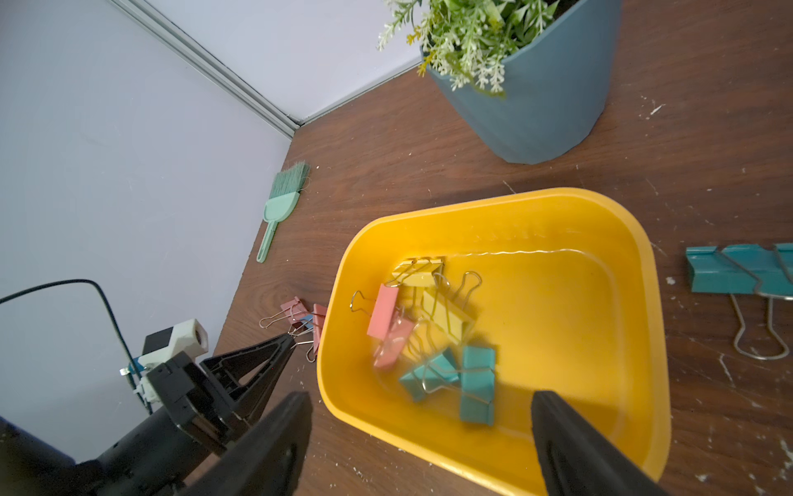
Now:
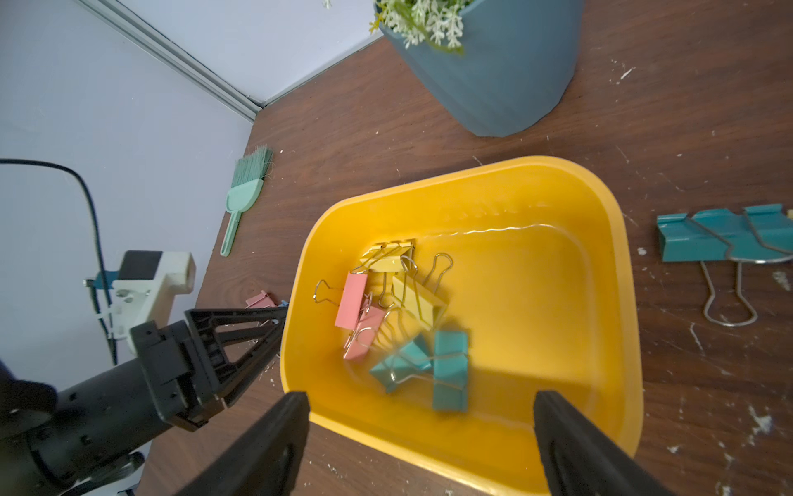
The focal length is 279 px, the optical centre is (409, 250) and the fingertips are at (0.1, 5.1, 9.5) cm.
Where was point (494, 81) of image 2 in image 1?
[529, 117]
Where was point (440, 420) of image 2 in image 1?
[467, 432]
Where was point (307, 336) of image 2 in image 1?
[341, 342]
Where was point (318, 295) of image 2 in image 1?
[354, 304]
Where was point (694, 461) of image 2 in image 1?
[723, 490]
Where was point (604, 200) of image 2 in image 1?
[633, 230]
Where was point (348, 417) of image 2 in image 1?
[376, 419]
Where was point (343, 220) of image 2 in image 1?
[378, 236]
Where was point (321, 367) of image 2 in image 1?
[352, 372]
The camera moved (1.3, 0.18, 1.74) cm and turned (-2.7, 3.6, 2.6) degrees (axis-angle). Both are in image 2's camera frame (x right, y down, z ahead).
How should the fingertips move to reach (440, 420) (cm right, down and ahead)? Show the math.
Same point in image 1: (467, 432)
Lens distortion: small
Corrected for the turn = (467, 432) rotated by (2.7, -3.6, -2.6) degrees = (455, 410)
Parallax in x = 455 - 440 = 15 px
Pixels from centre = 455 - 409 = 46 px
Depth = (focal length × move right - pixels from centre × move ahead) / parallax = (279 × 1.3 - 46 × 1.74) / 15 = (362.7 - 80.04) / 15 = 282.66 / 15 = 18.8 cm
Right of the camera ≈ 2.1 cm
Down from the camera ≈ 10.7 cm
From the fingertips = (right, down, depth) - fingertips = (2.1, 10.7, 18.8) - (0.1, 5.1, 9.5) = (2.0, 5.6, 9.3) cm
Is that point where the fingertips would close? no
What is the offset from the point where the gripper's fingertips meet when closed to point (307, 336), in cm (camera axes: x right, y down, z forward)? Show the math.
Same point in image 1: (341, 342)
Lens distortion: small
Corrected for the turn = (341, 342) rotated by (2.7, -3.6, -2.6) degrees = (327, 332)
Parallax in x = 327 - 307 = 20 px
Pixels from centre = 327 - 409 = -82 px
Depth = (focal length × move right - pixels from centre × move ahead) / parallax = (279 × 1.3 - (-82) × 1.74) / 20 = (362.7 - (-142.68)) / 20 = 505.38 / 20 = 25.3 cm
Right of the camera ≈ -9.3 cm
Down from the camera ≈ 7.3 cm
From the fingertips = (right, down, depth) - fingertips = (-9.3, 7.3, 25.3) - (0.1, 5.1, 9.5) = (-9.4, 2.2, 15.8) cm
Is that point where the fingertips would close? no
